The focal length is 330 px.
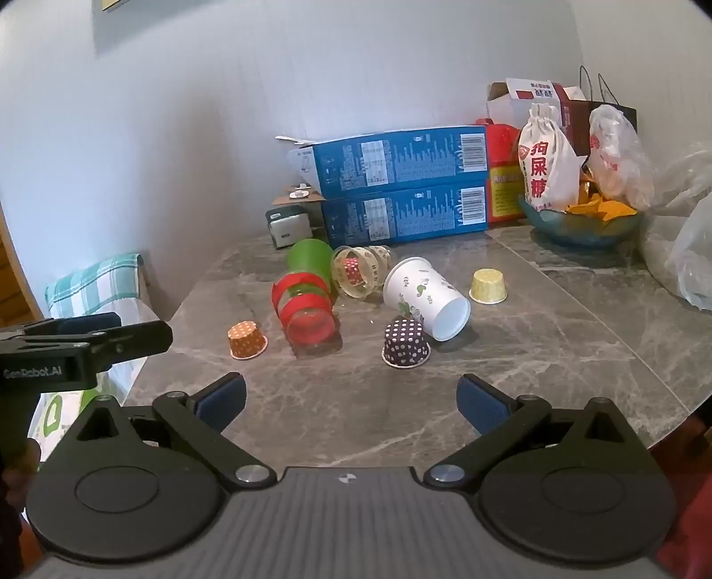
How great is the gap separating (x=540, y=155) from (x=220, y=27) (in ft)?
2.570

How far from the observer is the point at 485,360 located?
29.9 cm

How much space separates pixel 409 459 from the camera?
0.736ft

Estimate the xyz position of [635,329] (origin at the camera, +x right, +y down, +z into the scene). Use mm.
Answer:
(317, 36, 273)

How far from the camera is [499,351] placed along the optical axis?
12.06 inches

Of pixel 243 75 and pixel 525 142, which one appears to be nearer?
pixel 525 142

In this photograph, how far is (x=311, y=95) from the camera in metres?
0.687

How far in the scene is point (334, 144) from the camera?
50.9cm

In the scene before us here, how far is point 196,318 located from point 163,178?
494 millimetres

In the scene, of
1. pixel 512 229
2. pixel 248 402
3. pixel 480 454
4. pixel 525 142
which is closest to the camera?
pixel 480 454

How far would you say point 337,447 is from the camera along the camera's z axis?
24.6 cm

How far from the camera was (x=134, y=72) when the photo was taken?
581mm

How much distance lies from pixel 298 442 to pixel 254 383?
100mm

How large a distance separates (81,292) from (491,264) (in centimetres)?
104.5

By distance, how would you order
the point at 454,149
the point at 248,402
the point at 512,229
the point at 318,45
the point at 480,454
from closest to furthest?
the point at 480,454 < the point at 248,402 < the point at 454,149 < the point at 512,229 < the point at 318,45

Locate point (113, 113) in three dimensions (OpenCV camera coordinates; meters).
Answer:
(-0.659, -0.505, 0.623)

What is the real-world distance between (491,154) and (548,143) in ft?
0.432

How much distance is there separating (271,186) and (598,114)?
2.388ft

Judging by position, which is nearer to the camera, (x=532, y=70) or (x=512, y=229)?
(x=512, y=229)

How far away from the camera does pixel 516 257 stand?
475mm

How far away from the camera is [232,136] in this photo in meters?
0.712

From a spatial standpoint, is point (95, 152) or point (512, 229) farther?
point (95, 152)

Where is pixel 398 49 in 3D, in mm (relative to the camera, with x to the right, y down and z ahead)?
(110, -612, 644)
